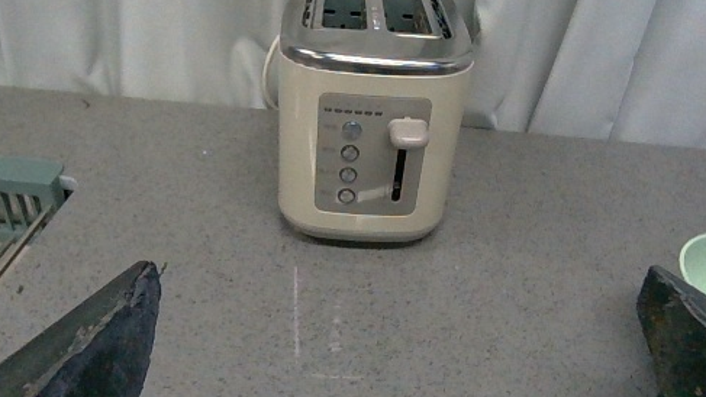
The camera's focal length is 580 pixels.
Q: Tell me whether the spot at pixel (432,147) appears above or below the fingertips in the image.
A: above
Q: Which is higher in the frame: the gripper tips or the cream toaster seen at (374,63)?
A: the cream toaster seen at (374,63)
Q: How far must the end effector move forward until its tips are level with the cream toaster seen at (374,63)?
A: 32.2 cm
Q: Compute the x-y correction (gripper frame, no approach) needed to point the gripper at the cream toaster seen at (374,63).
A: right by 1.5 cm, down by 7.1 cm
